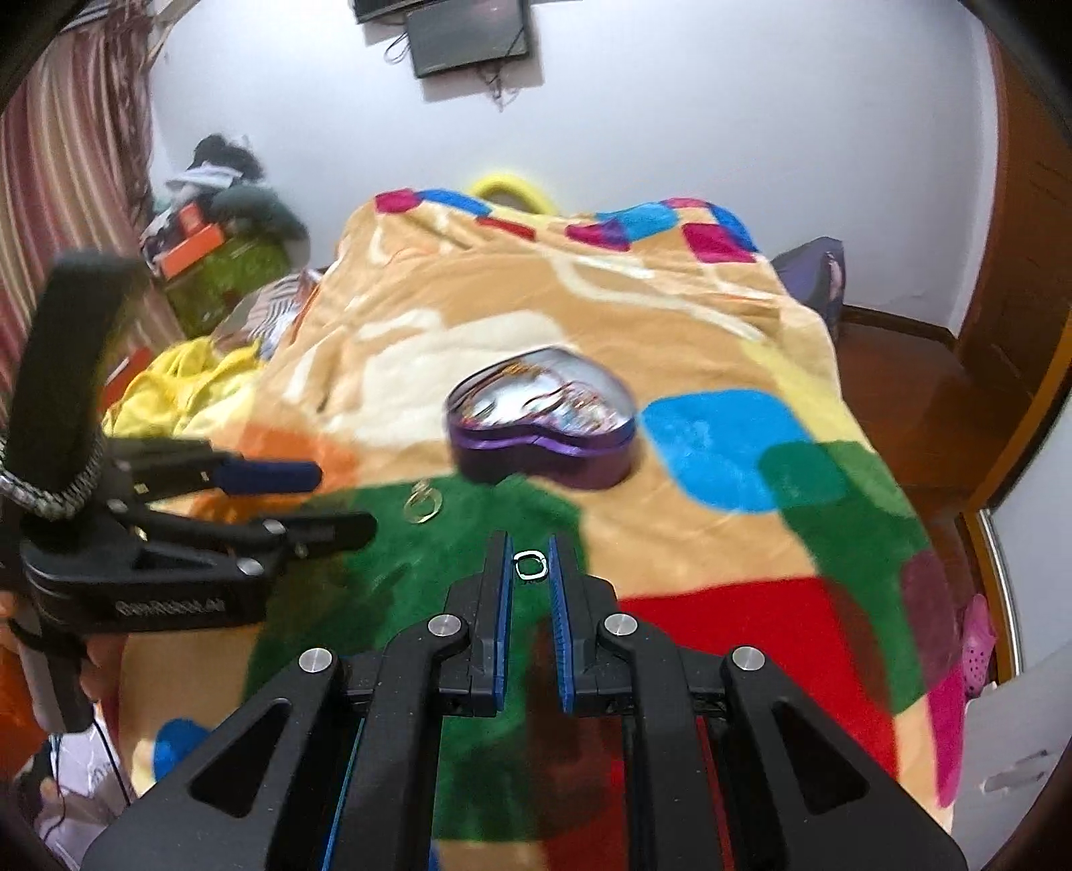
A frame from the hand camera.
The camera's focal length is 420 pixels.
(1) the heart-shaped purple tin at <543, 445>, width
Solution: The heart-shaped purple tin at <543, 445> has a width of 0.099m.
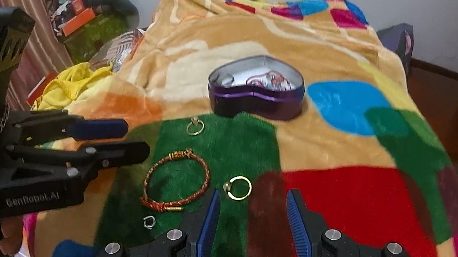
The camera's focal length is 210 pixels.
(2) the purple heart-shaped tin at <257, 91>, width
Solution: The purple heart-shaped tin at <257, 91> has a width of 0.094m.
